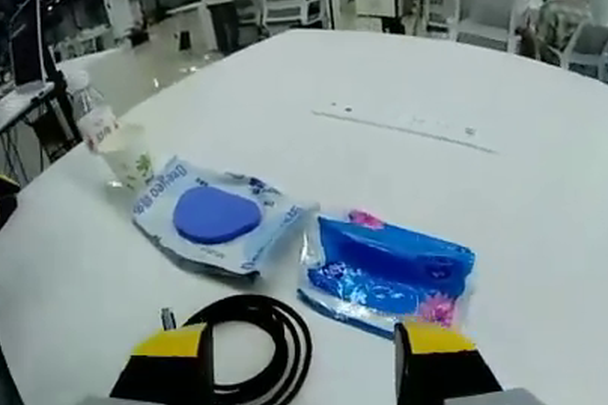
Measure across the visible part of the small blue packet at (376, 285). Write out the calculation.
True size ≈ 8.3 cm
Opposite edges: (362, 328), (397, 226)
Size in pixels = √((397 - 362)² + (328 - 226)²) = 108 px
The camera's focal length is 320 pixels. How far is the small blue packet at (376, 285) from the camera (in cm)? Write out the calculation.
Distance from the camera = focal length · true size / size in pixels = 320 · 8.3 / 108 = 24.6 cm
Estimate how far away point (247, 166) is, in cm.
41.1
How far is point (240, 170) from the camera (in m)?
0.406
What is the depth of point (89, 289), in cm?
27.5
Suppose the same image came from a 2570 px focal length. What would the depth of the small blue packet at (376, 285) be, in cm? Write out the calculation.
Distance from the camera = focal length · true size / size in pixels = 2570 · 8.3 / 108 = 197.5 cm
